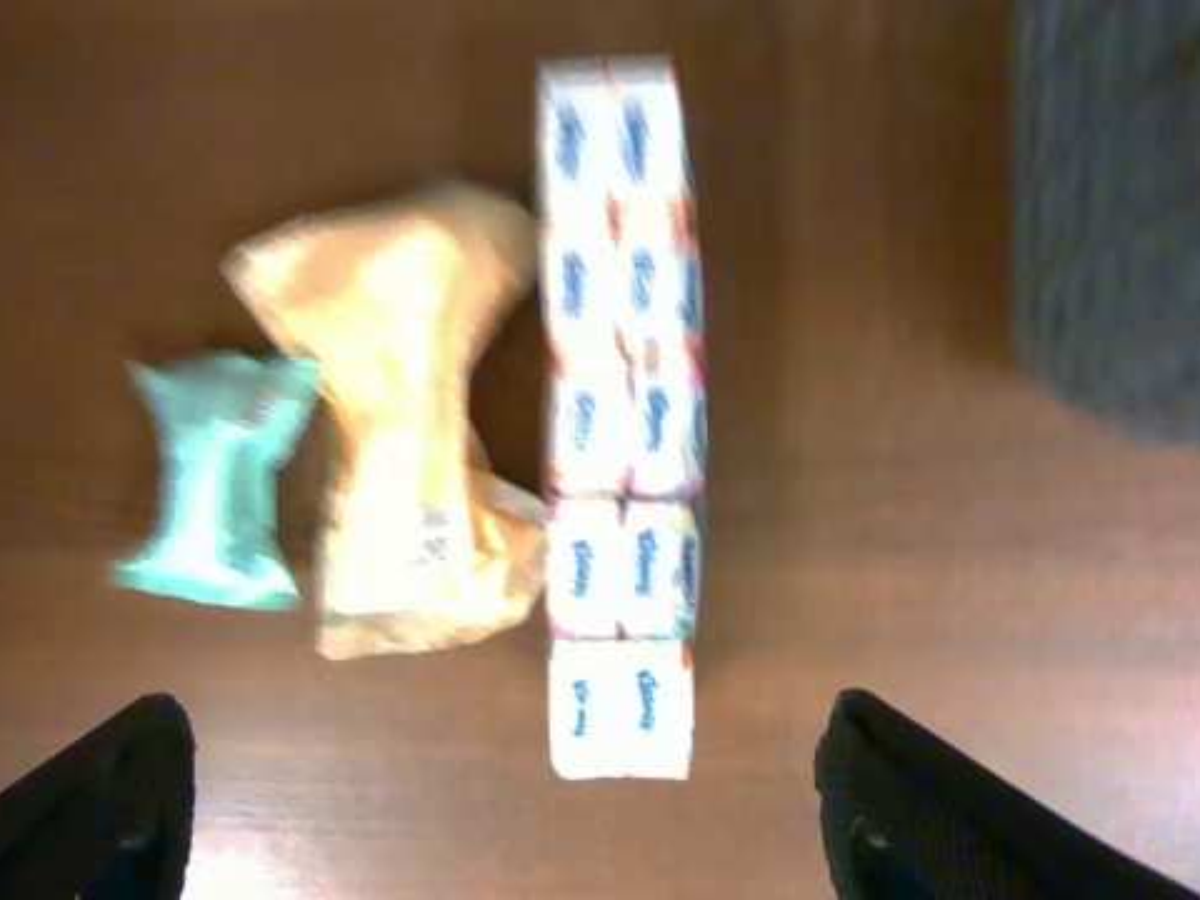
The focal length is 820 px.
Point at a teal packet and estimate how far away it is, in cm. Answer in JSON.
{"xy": [223, 476], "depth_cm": 37.1}
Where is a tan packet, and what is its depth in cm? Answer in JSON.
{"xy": [406, 426], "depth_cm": 37.3}
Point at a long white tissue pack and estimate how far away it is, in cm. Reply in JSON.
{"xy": [616, 413], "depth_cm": 32.3}
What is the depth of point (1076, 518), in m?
0.359
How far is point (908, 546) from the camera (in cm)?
37.0
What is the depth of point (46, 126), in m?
0.436
